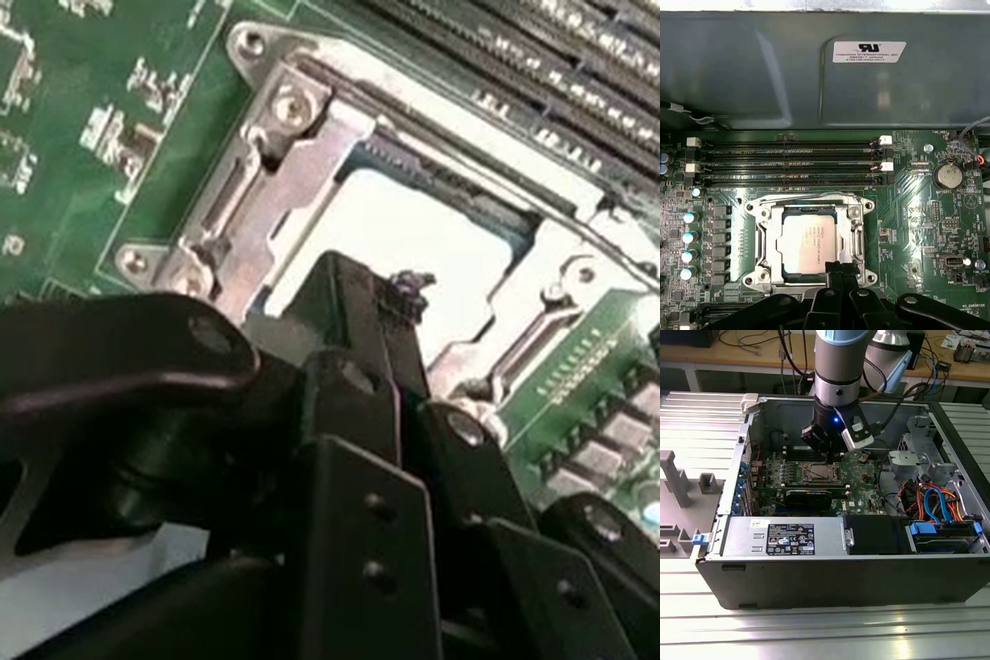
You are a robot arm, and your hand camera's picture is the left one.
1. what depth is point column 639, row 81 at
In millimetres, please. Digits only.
183
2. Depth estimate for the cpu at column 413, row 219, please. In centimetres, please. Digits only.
19.6
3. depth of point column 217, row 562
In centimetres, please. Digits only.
8.6
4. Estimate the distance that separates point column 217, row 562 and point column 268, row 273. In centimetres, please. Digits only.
12.5
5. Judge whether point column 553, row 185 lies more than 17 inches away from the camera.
No.
